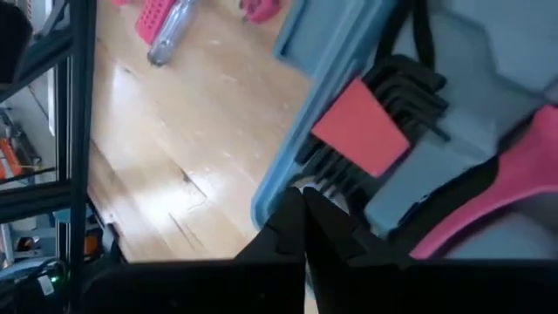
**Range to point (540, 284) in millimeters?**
36 millimetres.

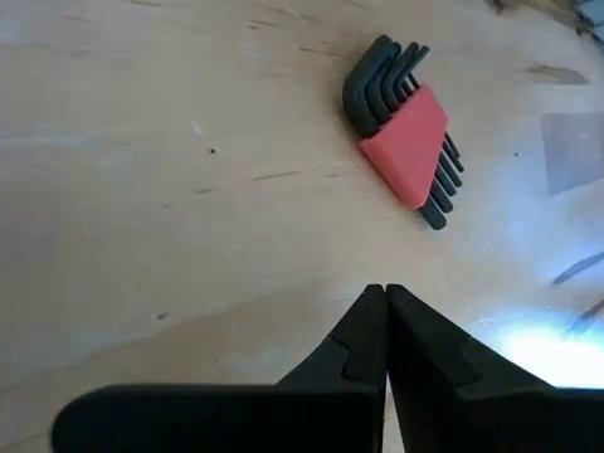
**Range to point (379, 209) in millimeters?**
108 millimetres.

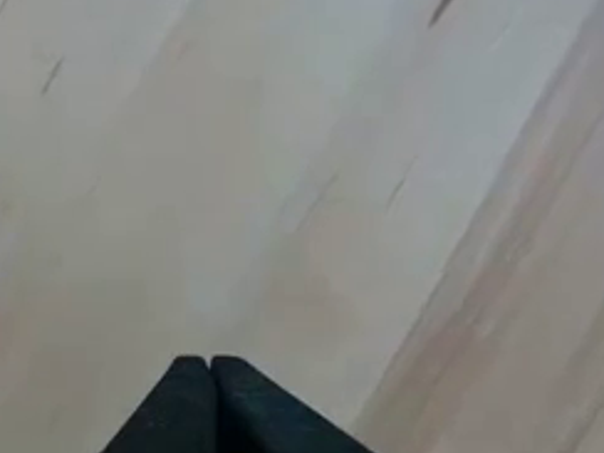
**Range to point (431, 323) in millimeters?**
211 millimetres.

